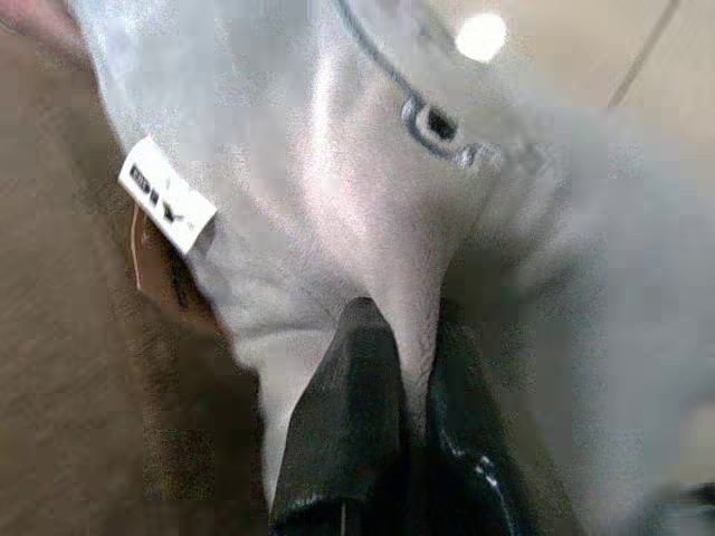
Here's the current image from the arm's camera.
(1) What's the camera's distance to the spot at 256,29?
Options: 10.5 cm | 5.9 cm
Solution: 10.5 cm
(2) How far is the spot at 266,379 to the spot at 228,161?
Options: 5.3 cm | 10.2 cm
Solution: 5.3 cm
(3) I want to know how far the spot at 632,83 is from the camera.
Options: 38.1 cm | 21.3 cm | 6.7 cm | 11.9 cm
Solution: 38.1 cm
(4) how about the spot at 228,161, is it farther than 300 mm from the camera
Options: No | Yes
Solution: No
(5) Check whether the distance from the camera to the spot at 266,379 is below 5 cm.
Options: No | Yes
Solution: No
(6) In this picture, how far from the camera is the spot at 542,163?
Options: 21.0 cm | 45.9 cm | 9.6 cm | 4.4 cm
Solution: 9.6 cm
